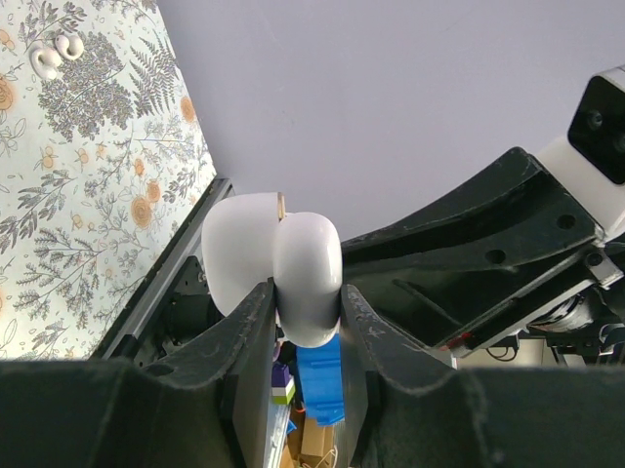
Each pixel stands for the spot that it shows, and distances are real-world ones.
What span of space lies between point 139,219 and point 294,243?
434 millimetres

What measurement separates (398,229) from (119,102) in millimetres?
426

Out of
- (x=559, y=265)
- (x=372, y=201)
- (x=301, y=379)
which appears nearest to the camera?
(x=559, y=265)

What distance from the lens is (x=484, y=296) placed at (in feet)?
0.662

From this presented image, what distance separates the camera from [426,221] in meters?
0.204

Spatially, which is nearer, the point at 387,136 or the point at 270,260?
the point at 270,260

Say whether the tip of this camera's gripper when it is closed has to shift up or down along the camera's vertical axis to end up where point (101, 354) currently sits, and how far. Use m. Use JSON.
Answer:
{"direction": "down", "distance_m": 0.104}

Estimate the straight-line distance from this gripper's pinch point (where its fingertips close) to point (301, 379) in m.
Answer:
0.888

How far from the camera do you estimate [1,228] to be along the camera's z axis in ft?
1.096

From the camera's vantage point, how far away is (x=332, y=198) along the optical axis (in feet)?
2.596

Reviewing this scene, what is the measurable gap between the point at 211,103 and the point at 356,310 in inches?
25.94

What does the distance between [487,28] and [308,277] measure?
612 mm

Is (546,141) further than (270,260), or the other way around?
(546,141)

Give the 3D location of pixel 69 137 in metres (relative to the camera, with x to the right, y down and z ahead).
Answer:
(-0.240, -0.095, 0.413)

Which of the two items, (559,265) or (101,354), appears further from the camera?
(101,354)

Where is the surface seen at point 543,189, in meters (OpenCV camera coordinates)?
(0.112, -0.021, 0.203)

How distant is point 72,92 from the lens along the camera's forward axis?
42.2 centimetres

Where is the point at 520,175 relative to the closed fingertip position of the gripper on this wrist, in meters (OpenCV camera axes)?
(0.103, -0.048, 0.053)

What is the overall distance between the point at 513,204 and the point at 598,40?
0.551 meters

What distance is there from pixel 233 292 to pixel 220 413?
0.096 meters

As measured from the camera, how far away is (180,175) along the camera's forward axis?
61.7cm

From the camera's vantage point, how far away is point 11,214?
34.3cm

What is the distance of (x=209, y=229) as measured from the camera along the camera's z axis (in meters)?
0.147

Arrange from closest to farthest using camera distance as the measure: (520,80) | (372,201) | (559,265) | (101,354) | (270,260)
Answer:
(270,260)
(559,265)
(101,354)
(520,80)
(372,201)

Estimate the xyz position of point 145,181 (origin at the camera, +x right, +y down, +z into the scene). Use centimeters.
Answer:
(-21.1, -6.6, 52.9)

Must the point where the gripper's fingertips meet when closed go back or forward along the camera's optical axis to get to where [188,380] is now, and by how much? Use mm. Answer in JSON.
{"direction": "back", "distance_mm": 83}

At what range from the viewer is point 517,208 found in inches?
8.09
